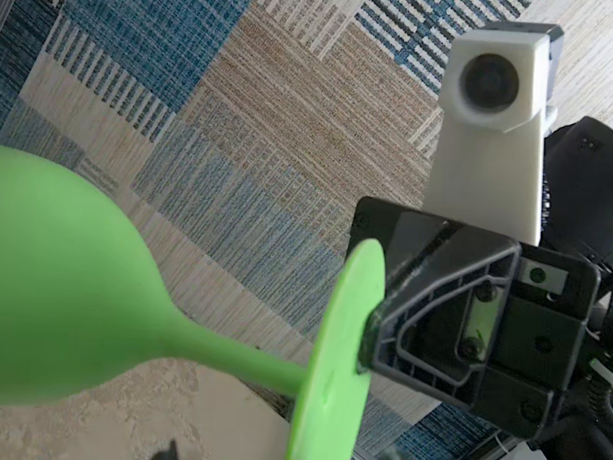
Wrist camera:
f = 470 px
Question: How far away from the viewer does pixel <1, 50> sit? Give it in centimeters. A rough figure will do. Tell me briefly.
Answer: The estimated depth of pixel <1, 50> from the camera is 68 cm.

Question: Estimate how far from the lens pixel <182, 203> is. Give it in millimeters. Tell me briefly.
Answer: The camera is separated from pixel <182, 203> by 740 mm.

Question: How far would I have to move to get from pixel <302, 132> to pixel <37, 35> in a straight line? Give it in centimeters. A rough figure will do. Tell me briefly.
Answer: Between pixel <302, 132> and pixel <37, 35>, the distance is 42 cm.

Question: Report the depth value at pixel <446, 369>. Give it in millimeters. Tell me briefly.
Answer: Pixel <446, 369> sits 188 mm from the camera.

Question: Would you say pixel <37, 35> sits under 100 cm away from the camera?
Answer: yes

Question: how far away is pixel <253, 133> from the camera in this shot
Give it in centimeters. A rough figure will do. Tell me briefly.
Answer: The depth of pixel <253, 133> is 68 cm.

